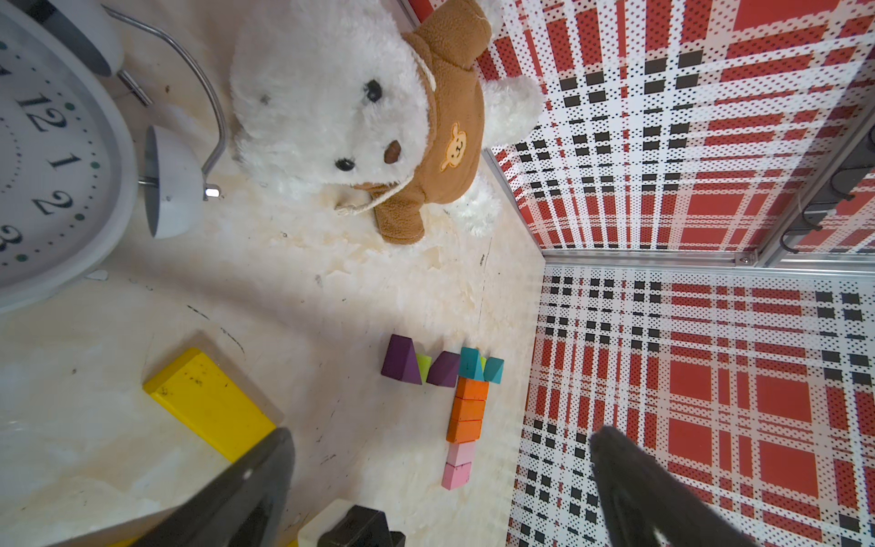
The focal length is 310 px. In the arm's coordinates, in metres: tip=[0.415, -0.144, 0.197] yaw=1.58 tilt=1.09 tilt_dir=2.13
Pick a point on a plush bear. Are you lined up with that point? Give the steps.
Plush bear: pixel (366, 107)
Spot straight below the gripper: (206, 365)
Error right in the image ≈ 0.049 m
Error up in the image ≈ 0.143 m
Image right, in the arm's axes = (cos(yaw), sin(yaw)) = (cos(1.58), sin(1.58)) = (-0.009, 1.000)
Image up, in the arm's axes = (-sin(yaw), cos(yaw)) = (-1.000, -0.009)
Move = error right × image right + error up × image up = 0.049 × (-0.009, 1.000) + 0.143 × (-1.000, -0.009) = (-0.143, 0.048) m
Goal = tip + move = (0.415, -0.144) + (-0.143, 0.048) = (0.272, -0.096) m
Distance to move = √((-0.143)² + 0.048²) = 0.151 m
Lined up (within 0.02 m)? 0.151 ≥ 0.02, so no
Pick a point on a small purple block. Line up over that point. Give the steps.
Small purple block: pixel (445, 367)
Spot straight below the gripper: (206, 365)
Error right in the image ≈ 0.266 m
Error up in the image ≈ -0.064 m
Image right, in the arm's axes = (cos(yaw), sin(yaw)) = (cos(1.58), sin(1.58)) = (-0.009, 1.000)
Image up, in the arm's axes = (-sin(yaw), cos(yaw)) = (-1.000, -0.009)
Move = error right × image right + error up × image up = 0.266 × (-0.009, 1.000) + (-0.064) × (-1.000, -0.009) = (0.062, 0.267) m
Goal = tip + move = (0.415, -0.144) + (0.062, 0.267) = (0.477, 0.123) m
Distance to move = √(0.062² + 0.267²) = 0.274 m
Lined up already (within 0.02 m)? 0.274 ≥ 0.02, so no
